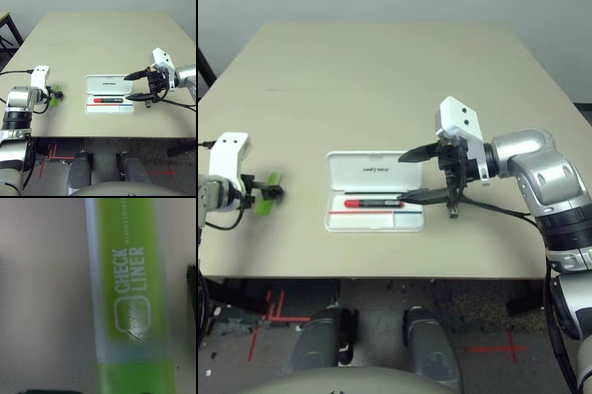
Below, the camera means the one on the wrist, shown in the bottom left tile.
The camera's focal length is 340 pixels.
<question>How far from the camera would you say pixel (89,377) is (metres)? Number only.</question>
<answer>0.122</answer>
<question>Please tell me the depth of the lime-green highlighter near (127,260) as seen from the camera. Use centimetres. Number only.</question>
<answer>10.6</answer>
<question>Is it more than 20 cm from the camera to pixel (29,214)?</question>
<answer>nope</answer>
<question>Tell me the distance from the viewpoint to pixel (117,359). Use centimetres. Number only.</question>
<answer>10.9</answer>
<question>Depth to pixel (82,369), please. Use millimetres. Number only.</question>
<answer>122</answer>
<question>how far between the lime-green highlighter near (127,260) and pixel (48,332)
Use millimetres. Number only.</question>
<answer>39</answer>
